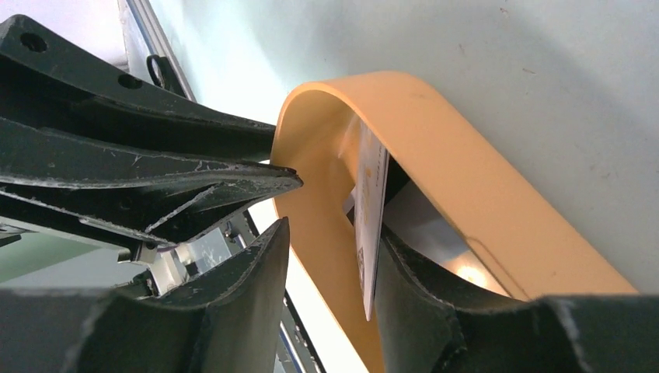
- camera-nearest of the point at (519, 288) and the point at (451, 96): the point at (519, 288)
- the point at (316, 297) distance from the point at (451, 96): 21.4 centimeters
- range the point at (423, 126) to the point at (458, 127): 1.3 centimeters
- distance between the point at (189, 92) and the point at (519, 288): 39.2 centimeters
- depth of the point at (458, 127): 10.6 centimeters
